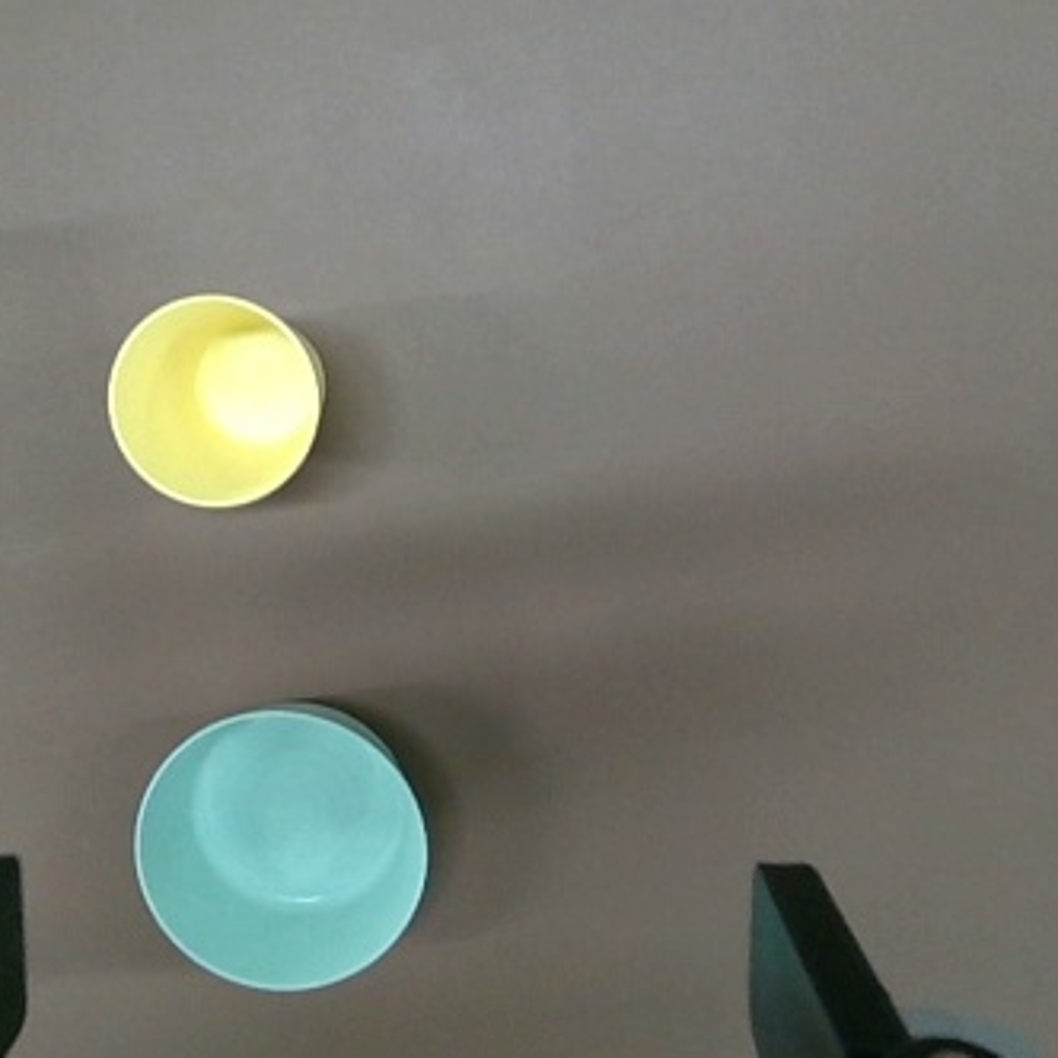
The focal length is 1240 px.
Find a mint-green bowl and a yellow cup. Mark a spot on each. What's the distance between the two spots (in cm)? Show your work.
Mint-green bowl: at (282, 849), depth ≈ 54.9 cm
Yellow cup: at (211, 403), depth ≈ 52.3 cm
Difference across the image ≈ 20.0 cm
Depth difference = 54.9 − 52.3 = 2.6 cm
Straight-line distance = √(difference across the image² + depth difference²) = √(20.0² + 2.6²) = 20.2 cm
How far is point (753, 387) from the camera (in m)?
0.521
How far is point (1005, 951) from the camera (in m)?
0.543
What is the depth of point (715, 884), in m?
0.545
